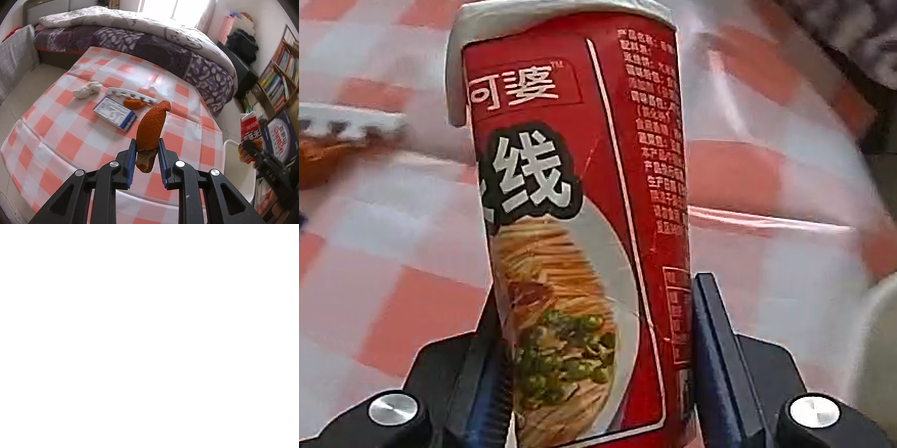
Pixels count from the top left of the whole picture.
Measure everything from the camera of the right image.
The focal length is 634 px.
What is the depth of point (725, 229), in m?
0.292
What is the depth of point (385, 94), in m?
0.386
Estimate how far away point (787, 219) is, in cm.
28.9
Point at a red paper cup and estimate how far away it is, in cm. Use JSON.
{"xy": [583, 228], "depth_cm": 9.6}
